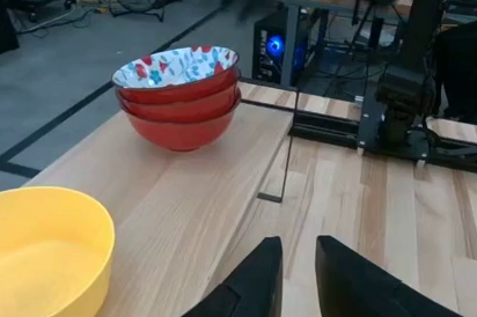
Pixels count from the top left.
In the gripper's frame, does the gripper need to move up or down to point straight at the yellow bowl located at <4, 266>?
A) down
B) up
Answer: A)
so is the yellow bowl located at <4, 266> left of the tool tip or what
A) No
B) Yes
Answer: B)
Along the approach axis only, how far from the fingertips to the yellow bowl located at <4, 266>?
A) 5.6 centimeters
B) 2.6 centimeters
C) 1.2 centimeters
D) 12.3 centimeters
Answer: D)
